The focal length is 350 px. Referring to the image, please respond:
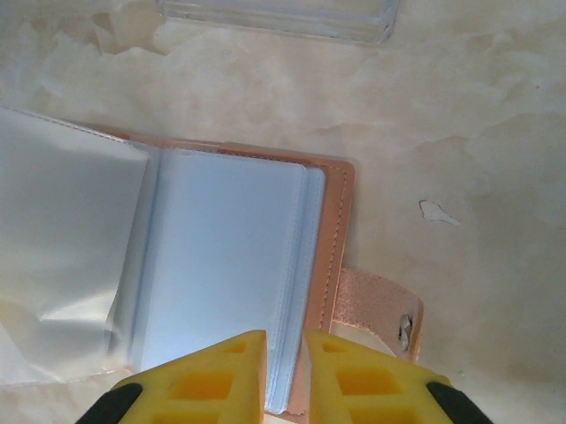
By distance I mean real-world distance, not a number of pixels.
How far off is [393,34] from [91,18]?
0.469ft

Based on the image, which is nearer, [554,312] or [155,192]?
[554,312]

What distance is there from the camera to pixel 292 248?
0.13 meters

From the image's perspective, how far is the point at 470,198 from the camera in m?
0.13

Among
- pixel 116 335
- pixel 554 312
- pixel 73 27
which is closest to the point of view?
pixel 554 312

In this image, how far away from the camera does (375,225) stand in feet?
0.45

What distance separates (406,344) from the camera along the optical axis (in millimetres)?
131

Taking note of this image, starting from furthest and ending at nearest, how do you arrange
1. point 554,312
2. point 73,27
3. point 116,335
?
point 73,27 > point 116,335 > point 554,312

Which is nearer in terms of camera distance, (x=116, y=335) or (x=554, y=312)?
(x=554, y=312)

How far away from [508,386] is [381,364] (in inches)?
3.44

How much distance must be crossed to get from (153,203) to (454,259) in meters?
0.12

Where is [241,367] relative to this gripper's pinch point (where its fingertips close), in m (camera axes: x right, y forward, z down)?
(-0.009, -0.023, -0.005)

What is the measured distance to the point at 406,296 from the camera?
0.13 meters

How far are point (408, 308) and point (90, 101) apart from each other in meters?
0.17

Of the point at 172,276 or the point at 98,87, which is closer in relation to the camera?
the point at 172,276

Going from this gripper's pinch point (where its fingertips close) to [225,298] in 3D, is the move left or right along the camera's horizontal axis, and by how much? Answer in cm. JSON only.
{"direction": "left", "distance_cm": 2.3}

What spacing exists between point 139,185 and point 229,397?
0.12 metres

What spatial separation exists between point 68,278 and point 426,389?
13.1 centimetres

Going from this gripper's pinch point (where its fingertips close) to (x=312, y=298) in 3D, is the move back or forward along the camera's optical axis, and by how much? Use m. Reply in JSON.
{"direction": "forward", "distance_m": 0.040}

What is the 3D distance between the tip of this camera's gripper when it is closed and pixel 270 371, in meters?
0.05

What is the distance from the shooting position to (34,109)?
17.3 cm

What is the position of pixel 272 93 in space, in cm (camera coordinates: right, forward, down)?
(-0.4, 14.8, -5.2)

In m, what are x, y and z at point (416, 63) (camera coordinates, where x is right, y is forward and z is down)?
(0.052, 0.136, -0.060)

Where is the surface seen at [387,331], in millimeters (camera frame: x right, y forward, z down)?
(40, 132, 44)

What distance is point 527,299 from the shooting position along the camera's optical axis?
0.409 ft

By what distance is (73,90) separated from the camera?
16.9 cm

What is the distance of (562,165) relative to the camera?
0.407 feet
